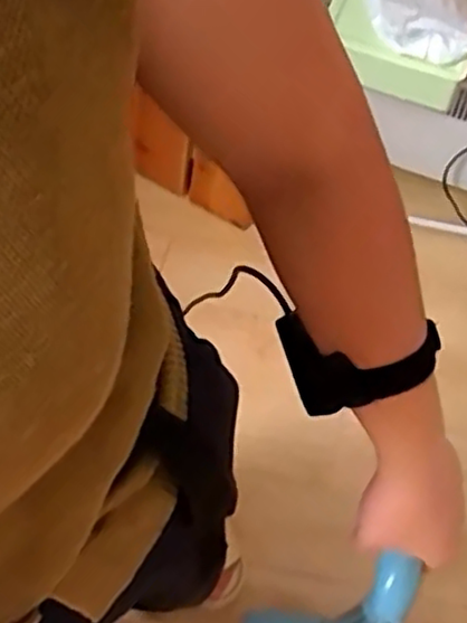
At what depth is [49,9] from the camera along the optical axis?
0.20 metres

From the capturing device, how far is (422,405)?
0.42m

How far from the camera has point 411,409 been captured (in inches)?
16.53

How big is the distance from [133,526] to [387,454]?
15.2 cm

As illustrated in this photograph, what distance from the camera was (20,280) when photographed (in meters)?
0.21

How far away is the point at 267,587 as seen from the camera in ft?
4.09

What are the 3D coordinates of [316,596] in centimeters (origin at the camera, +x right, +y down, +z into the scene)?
(14.0, 47.5, 123.5)

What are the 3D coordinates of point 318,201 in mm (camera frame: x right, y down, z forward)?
(40, -51, 346)

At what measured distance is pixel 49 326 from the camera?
217 mm

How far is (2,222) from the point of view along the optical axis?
201mm

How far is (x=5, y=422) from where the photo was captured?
0.22 meters

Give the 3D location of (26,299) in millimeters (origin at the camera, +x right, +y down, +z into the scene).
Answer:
(-55, -3, 209)

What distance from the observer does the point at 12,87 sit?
19.4 cm
